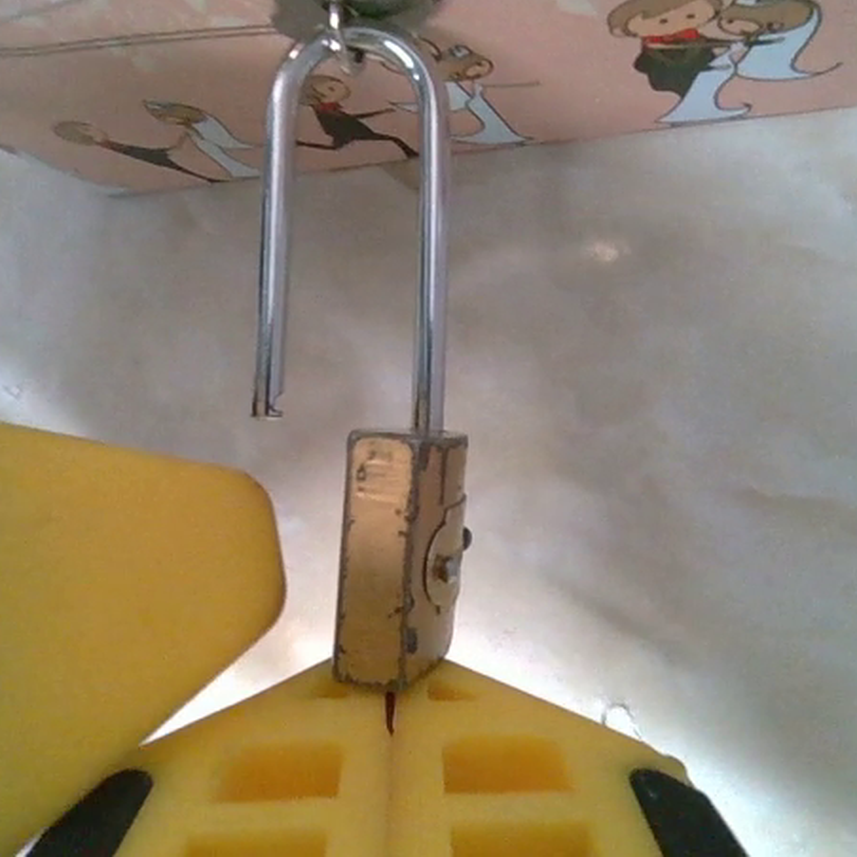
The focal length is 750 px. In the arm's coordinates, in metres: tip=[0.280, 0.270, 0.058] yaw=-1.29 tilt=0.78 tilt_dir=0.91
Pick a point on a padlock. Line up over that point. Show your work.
Padlock: pixel (397, 554)
Going straight down, the gripper lands at: (518, 640)
Offset right in the image ≈ 0.011 m, after correcting for the viewing angle (in raw pixels, the point is left of the landing spot)
Offset up in the image ≈ 0.018 m
Image right, in the arm's axes = (cos(yaw), sin(yaw)) = (cos(-1.29), sin(-1.29)) = (0.277, -0.961)
Image up, in the arm's axes = (-sin(yaw), cos(yaw)) = (0.961, 0.277)
Move = offset right × image right + offset up × image up = 0.011 × (0.277, -0.961) + 0.018 × (0.961, 0.277) = (0.020, -0.006) m
New position = tip + move = (0.280, 0.270) + (0.020, -0.006) = (0.300, 0.264) m
Length of the move = √(0.020² + (-0.006)²) = 0.021 m
Lined up before the move (within 0.02 m)? 0.021 ≥ 0.02, so no
